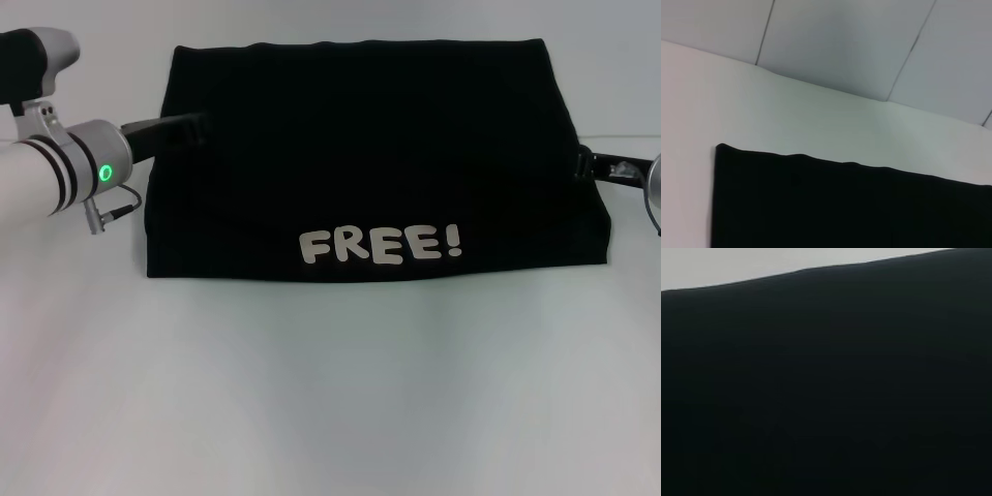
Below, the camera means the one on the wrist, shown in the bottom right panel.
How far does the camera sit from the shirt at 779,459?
0.338 metres.
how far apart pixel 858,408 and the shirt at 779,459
0.045 metres.
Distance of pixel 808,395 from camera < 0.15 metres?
Nope.
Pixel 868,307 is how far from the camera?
0.411 metres.
